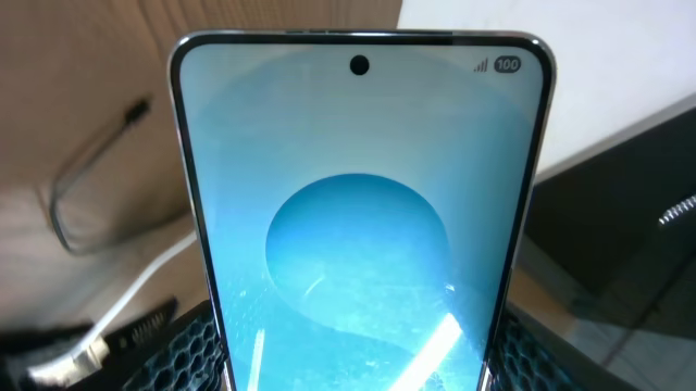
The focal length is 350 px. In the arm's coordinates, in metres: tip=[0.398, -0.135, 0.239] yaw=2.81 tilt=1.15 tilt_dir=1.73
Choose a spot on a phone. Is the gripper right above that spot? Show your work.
Phone: pixel (361, 131)
Where the gripper would land: (347, 320)
Error right in the image ≈ 0.031 m
Error up in the image ≈ 0.035 m
Image right, in the arm's axes = (cos(yaw), sin(yaw)) = (cos(2.81), sin(2.81)) = (-0.946, 0.326)
Image up, in the arm's axes = (-sin(yaw), cos(yaw)) = (-0.326, -0.946)
Move = error right * image right + error up * image up = 0.031 * (-0.946, 0.326) + 0.035 * (-0.326, -0.946) = (-0.041, -0.023) m
Goal = tip + move = (0.398, -0.135) + (-0.041, -0.023) = (0.357, -0.158) m
Length of the move = sqrt((-0.041)^2 + (-0.023)^2) = 0.047 m
Lined up (within 0.02 m)? 0.047 >= 0.02, so no
